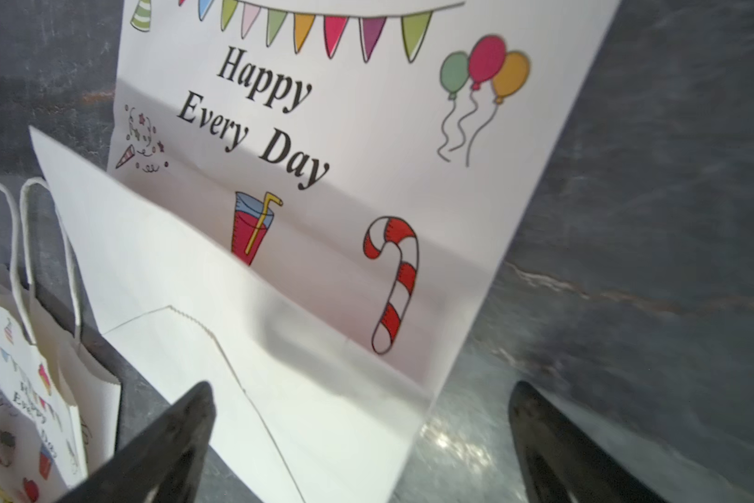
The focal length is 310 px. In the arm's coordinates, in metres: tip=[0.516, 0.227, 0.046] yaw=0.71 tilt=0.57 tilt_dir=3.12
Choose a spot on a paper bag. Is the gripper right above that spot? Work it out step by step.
Paper bag: pixel (37, 392)
Where the gripper would land: (389, 362)
Error right in the picture ≈ -0.300 m
Error up in the picture ≈ -0.091 m
Picture right, in the arm's axes = (cos(yaw), sin(yaw)) = (cos(0.71), sin(0.71)) = (0.758, 0.652)
Picture up, in the arm's axes = (-sin(yaw), cos(yaw)) = (-0.652, 0.758)
Move = error right × picture right + error up × picture up = -0.300 × (0.758, 0.652) + (-0.091) × (-0.652, 0.758) = (-0.168, -0.265) m
New position = tip + move = (0.516, 0.227) + (-0.168, -0.265) = (0.348, -0.038) m
Distance to move = √((-0.168)² + (-0.265)²) = 0.314 m
Lined up (within 0.02 m)? 0.314 ≥ 0.02, so no
